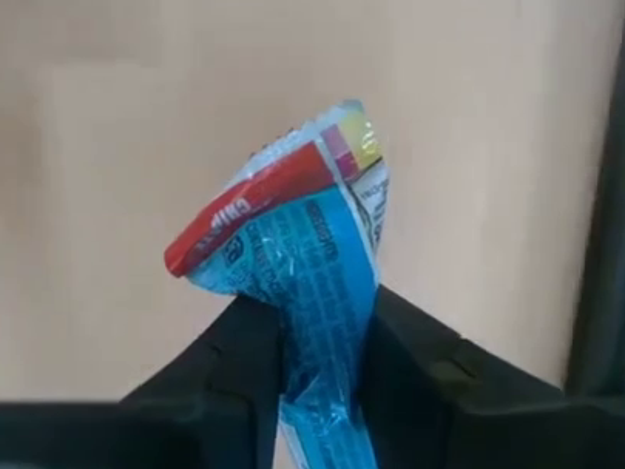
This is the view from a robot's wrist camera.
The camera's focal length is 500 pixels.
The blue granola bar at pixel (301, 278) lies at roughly 83 millimeters from the camera.
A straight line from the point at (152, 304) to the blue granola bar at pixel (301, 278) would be 152 millimeters long.
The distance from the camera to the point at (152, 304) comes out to 216 millimeters.
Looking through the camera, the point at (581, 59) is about 217 millimeters away.
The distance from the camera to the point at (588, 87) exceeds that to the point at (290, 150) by 132 millimeters.
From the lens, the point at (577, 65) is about 218 millimeters away.
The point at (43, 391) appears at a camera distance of 219 millimeters.
